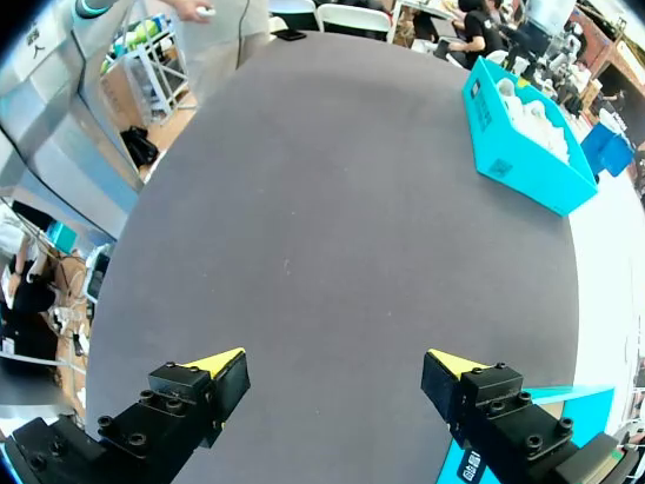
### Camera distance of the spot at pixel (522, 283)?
13.3 inches

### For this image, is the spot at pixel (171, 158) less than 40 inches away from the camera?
yes

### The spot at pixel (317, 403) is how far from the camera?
10.7 inches

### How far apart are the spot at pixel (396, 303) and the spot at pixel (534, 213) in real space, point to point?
16.0 inches

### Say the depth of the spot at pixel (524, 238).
14.7 inches

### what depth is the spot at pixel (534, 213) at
15.7 inches

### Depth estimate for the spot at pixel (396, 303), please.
12.8 inches

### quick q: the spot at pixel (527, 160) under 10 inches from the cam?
no

